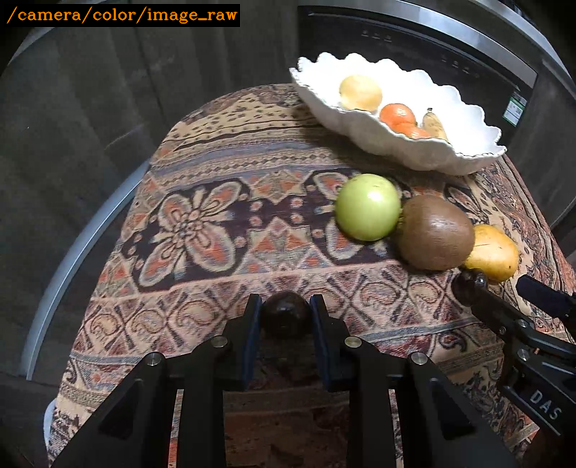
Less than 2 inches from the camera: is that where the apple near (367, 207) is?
Nope.
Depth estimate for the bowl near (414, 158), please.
6.1 inches.
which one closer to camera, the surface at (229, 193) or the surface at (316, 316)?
The surface at (316, 316).
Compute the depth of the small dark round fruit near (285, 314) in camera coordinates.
4.1 inches.
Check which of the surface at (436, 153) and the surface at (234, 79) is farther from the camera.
The surface at (234, 79).
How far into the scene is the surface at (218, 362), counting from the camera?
2.7 inches.
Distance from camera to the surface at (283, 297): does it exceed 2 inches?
Yep.
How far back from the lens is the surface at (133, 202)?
7.4 inches.
